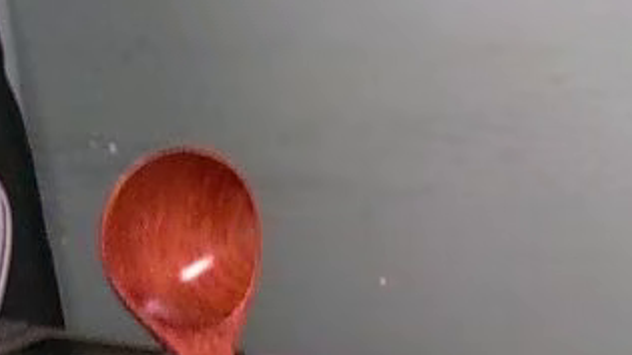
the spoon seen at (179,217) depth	11.2 in
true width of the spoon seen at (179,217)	2.2 in
